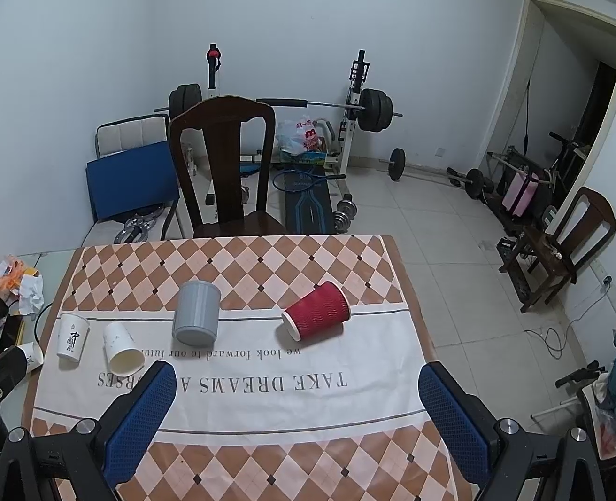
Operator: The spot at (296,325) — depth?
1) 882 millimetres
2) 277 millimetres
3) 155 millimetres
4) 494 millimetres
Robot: 4
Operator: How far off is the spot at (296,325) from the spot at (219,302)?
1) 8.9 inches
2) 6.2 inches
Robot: 2
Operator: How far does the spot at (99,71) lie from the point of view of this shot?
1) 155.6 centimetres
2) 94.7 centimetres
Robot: 2
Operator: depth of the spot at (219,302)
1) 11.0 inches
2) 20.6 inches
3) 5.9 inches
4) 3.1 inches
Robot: 2
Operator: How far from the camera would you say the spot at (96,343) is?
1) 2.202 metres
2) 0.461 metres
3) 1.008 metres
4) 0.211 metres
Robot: 2
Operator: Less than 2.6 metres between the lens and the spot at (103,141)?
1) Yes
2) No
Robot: 1
